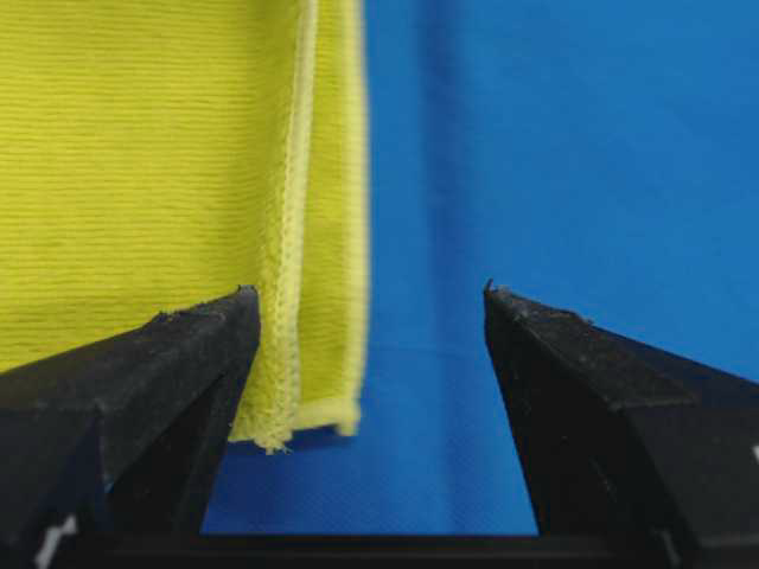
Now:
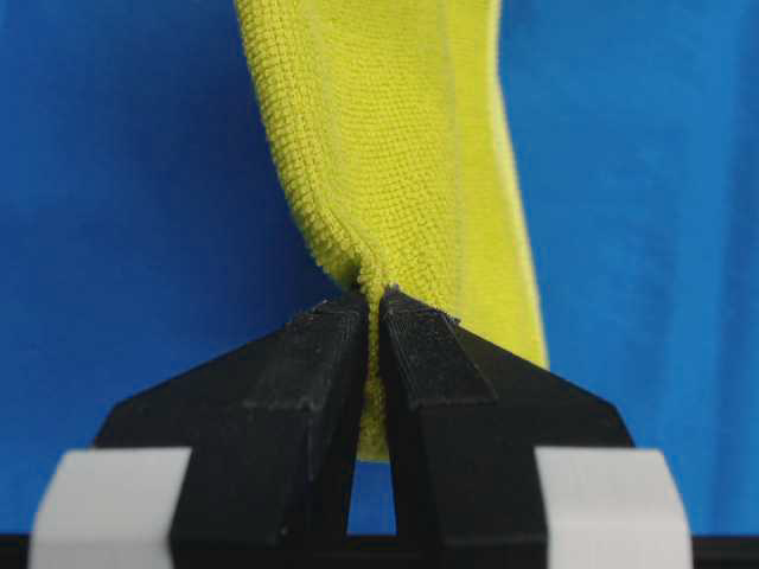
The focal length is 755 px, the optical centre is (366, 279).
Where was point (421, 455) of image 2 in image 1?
on the gripper
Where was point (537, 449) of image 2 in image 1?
on the gripper
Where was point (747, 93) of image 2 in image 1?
out of view
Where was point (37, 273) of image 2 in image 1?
out of view
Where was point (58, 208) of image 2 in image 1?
out of view
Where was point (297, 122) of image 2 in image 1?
out of view
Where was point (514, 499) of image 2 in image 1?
on the gripper
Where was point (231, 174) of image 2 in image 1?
out of view
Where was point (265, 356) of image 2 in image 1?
on the gripper
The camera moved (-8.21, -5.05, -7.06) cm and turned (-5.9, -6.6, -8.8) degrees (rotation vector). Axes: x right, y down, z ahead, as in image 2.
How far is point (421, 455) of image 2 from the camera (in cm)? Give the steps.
In image 1: it moves with the camera, so can't triangulate
Estimated depth ≈ 8.6 cm
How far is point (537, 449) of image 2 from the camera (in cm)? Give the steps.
In image 1: it moves with the camera, so can't triangulate
Estimated depth ≈ 7.8 cm
